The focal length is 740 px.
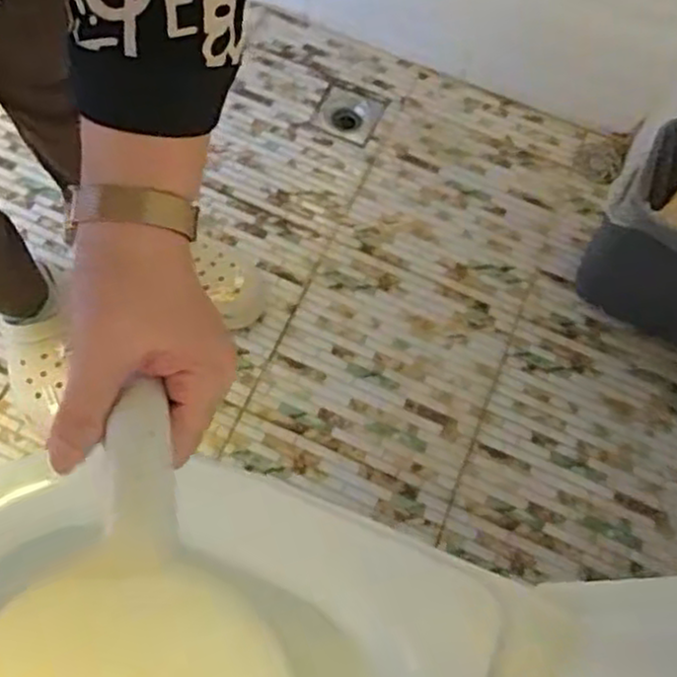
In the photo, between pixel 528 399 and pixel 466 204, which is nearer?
pixel 528 399

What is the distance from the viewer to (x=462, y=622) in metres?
0.528

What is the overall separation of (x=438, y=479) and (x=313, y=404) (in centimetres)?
19.4

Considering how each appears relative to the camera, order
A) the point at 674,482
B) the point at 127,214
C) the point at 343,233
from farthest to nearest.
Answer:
1. the point at 343,233
2. the point at 674,482
3. the point at 127,214

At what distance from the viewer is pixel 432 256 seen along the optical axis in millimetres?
1132

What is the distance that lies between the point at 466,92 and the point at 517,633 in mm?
972

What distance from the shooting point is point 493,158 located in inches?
47.37

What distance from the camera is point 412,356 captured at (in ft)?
3.474

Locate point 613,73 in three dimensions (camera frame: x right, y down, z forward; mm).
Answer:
(438, -423, 1175)

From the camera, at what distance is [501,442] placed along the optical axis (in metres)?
1.017

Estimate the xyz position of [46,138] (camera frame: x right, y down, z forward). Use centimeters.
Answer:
(-30.6, -21.0, 75.4)

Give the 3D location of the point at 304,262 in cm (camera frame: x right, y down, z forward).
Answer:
(-5.2, -11.6, 111.0)

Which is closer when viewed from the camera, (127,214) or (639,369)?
(127,214)

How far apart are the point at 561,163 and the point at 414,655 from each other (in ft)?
3.033

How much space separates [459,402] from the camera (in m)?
1.034

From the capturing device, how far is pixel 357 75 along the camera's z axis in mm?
1268

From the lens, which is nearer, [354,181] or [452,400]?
[452,400]

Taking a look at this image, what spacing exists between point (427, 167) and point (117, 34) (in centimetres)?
94.9

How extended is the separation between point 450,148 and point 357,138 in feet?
0.506

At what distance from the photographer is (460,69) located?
1.399 meters

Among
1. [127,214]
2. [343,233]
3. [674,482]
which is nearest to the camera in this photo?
[127,214]

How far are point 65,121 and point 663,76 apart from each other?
2.810 feet

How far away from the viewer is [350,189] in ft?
3.823
